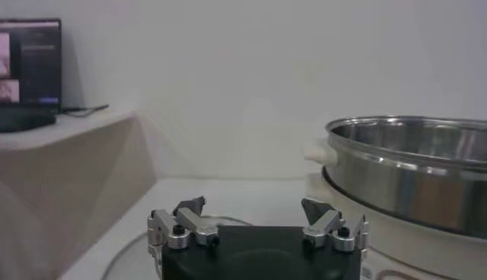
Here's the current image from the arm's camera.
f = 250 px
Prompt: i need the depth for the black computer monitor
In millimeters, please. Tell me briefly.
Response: Close to 674 millimeters.

